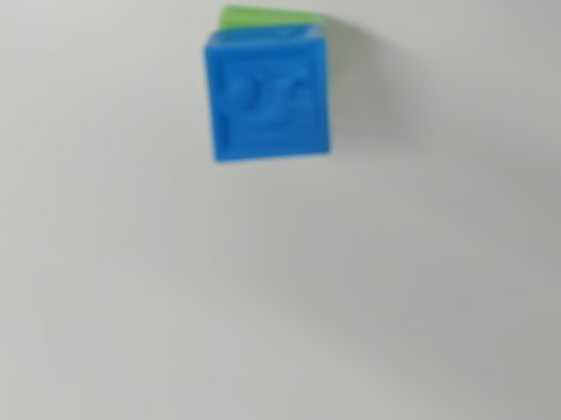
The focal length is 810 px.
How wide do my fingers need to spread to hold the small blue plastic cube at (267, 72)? Around 5 cm, I'd say.
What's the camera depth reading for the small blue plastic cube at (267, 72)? 36 cm, roughly.
